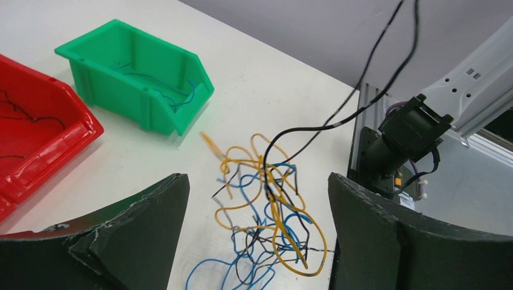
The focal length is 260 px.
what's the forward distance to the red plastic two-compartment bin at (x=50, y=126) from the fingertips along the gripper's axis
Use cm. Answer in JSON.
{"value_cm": 15.4}
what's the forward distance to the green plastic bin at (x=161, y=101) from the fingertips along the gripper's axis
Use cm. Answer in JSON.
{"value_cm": 17.6}
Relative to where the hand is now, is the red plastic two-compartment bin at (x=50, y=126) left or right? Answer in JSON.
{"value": "left"}
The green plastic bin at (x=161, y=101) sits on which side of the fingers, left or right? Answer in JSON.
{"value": "left"}
